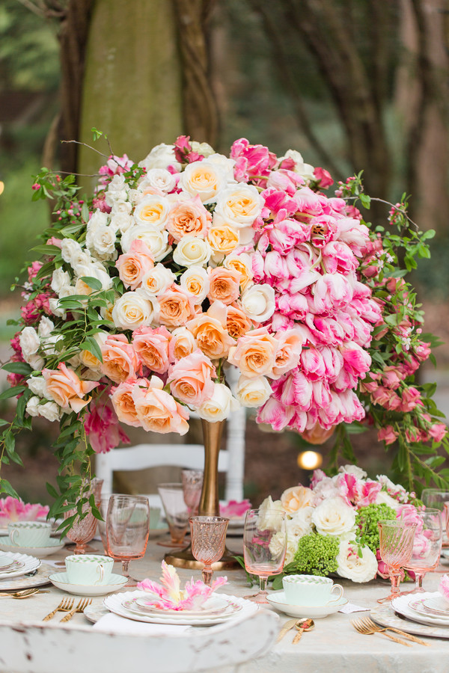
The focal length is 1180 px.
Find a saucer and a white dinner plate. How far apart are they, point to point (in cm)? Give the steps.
Saucer: at (304, 609), depth ≈ 216.5 cm
White dinner plate: at (184, 619), depth ≈ 206.4 cm
Gap in the image plane ≈ 21.5 cm
Depth gap = 216.5 − 206.4 = 10.1 cm
Distance = √(gap in the image plane² + depth gap²) = √(21.5² + 10.1²) = 23.8 cm
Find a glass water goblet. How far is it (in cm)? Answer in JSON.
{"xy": [264, 546], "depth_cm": 224.8}
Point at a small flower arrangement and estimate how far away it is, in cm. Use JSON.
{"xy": [340, 523], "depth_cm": 240.1}
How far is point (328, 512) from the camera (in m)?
2.42
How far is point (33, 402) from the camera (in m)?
2.37
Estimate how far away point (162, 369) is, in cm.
231.4
